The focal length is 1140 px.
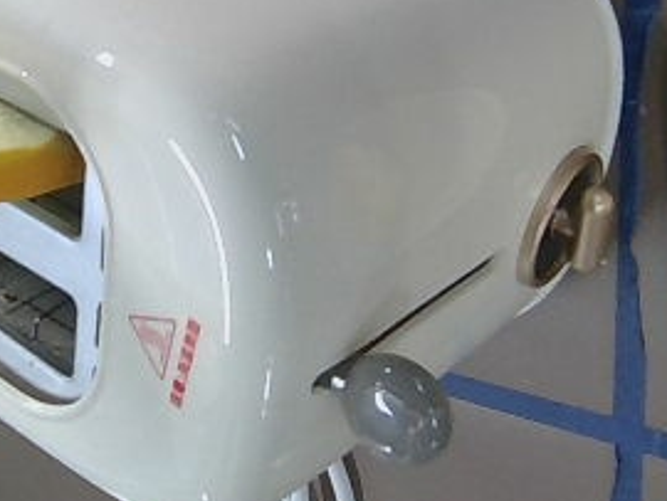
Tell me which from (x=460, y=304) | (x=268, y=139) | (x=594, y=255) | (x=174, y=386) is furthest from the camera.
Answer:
(x=594, y=255)

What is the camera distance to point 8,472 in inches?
25.06

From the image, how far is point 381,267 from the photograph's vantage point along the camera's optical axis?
24.2 centimetres

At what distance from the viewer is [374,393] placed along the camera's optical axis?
0.236 metres

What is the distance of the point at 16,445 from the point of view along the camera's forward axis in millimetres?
622

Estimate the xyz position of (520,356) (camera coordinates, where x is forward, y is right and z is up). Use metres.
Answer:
(0.396, 0.061, -0.035)

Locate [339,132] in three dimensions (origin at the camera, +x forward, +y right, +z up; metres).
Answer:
(0.228, 0.001, 0.024)

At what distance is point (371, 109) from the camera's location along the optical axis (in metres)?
0.237

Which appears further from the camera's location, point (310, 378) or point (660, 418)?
point (660, 418)

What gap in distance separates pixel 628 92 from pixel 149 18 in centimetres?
16.4

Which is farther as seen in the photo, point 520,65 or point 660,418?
point 660,418

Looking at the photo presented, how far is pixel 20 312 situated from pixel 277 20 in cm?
11.1

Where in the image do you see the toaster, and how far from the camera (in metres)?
(230, 151), 0.216 metres

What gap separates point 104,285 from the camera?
0.248 metres

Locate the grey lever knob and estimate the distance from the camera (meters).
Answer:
(391, 408), 0.233 meters

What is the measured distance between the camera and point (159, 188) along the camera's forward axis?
22.4cm

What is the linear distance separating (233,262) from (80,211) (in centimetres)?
6.2

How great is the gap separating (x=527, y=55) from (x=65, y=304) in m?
0.130

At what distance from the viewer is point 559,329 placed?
0.383m
